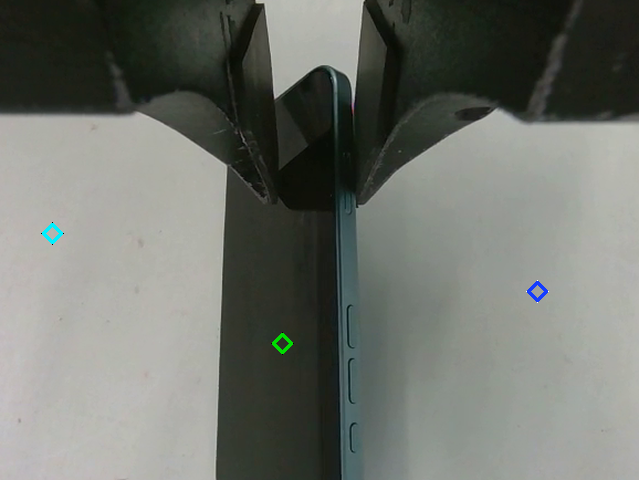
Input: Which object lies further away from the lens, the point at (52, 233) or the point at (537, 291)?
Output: point at (52, 233)
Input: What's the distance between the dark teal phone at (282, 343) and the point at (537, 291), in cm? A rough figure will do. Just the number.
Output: 10
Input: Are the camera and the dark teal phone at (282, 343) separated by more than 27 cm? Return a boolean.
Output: False
